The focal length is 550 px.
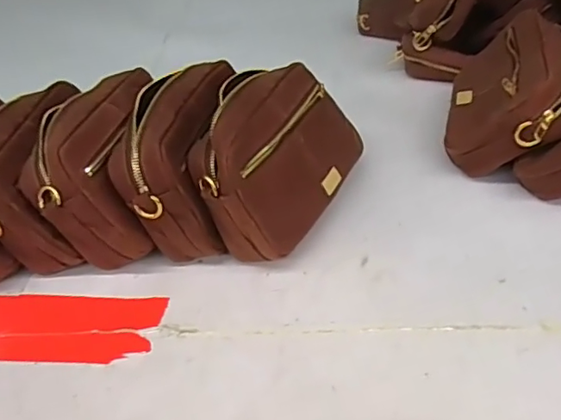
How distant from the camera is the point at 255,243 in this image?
18.19 inches

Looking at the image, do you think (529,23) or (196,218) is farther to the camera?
(529,23)

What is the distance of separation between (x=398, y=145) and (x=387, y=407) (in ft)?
1.076

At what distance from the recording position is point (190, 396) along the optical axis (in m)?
0.391

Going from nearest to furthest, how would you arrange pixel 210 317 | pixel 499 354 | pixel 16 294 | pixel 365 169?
pixel 499 354
pixel 210 317
pixel 16 294
pixel 365 169

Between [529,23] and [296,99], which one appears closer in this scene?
[296,99]

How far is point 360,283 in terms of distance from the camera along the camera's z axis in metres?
0.463

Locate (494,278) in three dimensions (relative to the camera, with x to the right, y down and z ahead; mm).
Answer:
(176, 56, 452)

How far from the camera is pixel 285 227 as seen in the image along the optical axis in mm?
470

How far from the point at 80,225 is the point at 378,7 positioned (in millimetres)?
624

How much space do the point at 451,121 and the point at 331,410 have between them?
0.350 meters

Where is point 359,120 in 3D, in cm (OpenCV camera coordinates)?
(9.7, -11.1, 67.4)

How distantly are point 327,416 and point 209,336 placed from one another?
11.6 centimetres

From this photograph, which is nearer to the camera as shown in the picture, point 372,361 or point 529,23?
point 372,361

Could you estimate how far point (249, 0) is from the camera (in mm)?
1195

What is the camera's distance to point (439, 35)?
2.323ft

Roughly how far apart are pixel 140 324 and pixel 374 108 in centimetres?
40.4

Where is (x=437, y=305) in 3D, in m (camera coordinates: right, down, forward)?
(0.124, 0.075, 0.434)

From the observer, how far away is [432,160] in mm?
591

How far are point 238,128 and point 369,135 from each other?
0.239m

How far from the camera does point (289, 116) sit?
0.481 metres

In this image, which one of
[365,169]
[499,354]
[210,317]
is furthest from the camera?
[365,169]

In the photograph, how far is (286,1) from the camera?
116.6cm
